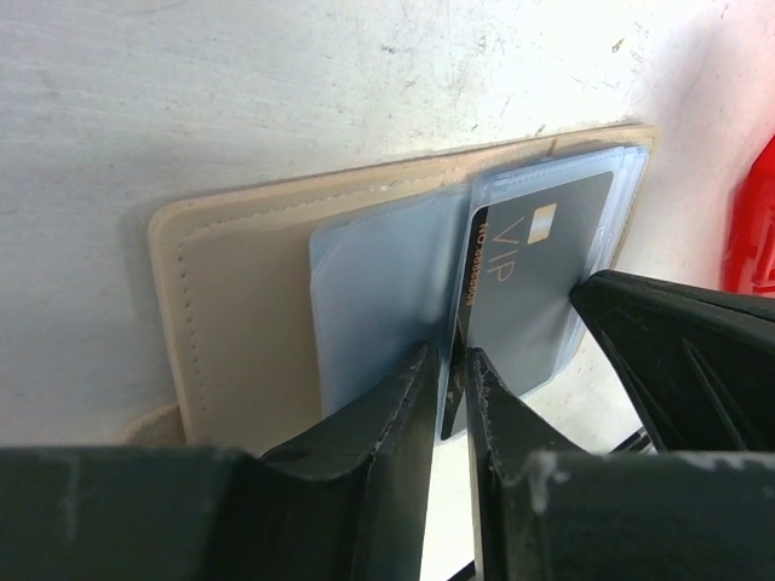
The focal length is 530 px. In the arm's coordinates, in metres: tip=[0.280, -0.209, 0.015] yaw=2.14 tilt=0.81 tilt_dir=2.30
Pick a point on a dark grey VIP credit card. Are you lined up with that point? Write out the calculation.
Dark grey VIP credit card: pixel (532, 230)
Where the gripper would land if it went straight down: (444, 352)
Error right in the image ~ 0.031 m
Error up in the image ~ 0.029 m
Image right, in the arm's axes = (cos(yaw), sin(yaw)) = (cos(2.14), sin(2.14)) = (-0.539, 0.842)
Image up, in the arm's axes = (-sin(yaw), cos(yaw)) = (-0.842, -0.539)
Move = error right * image right + error up * image up = 0.031 * (-0.539, 0.842) + 0.029 * (-0.842, -0.539) = (-0.041, 0.010) m
New position = tip + move = (0.280, -0.209) + (-0.041, 0.010) = (0.239, -0.199) m
Distance to move = sqrt((-0.041)**2 + 0.010**2) = 0.042 m
Lined up (within 0.02 m)? 0.042 >= 0.02, so no
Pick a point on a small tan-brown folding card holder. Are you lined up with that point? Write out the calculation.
Small tan-brown folding card holder: pixel (229, 239)
Where the gripper would land if it went straight down: (444, 352)
Error right in the image ~ -0.042 m
Error up in the image ~ 0.062 m
Image right, in the arm's axes = (cos(yaw), sin(yaw)) = (cos(2.14), sin(2.14)) = (-0.539, 0.842)
Image up, in the arm's axes = (-sin(yaw), cos(yaw)) = (-0.842, -0.539)
Move = error right * image right + error up * image up = -0.042 * (-0.539, 0.842) + 0.062 * (-0.842, -0.539) = (-0.030, -0.069) m
New position = tip + move = (0.280, -0.209) + (-0.030, -0.069) = (0.250, -0.278) m
Distance to move = sqrt((-0.030)**2 + (-0.069)**2) = 0.075 m
Lined up (within 0.02 m)? 0.075 >= 0.02, so no
